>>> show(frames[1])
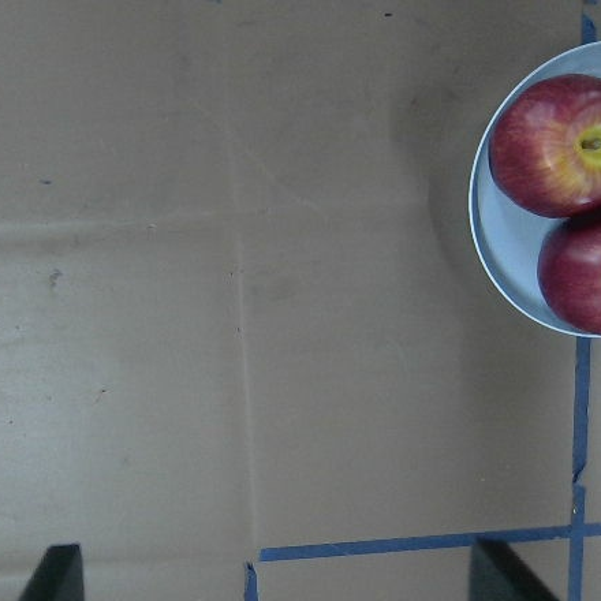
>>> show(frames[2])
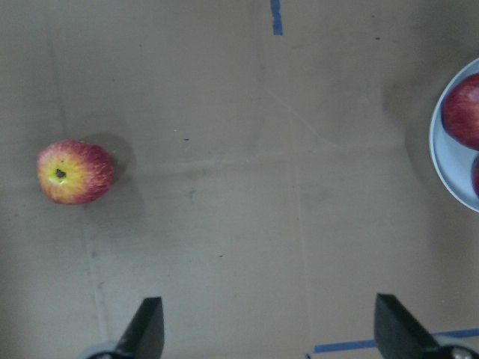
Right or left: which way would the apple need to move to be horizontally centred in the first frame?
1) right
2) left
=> 2) left
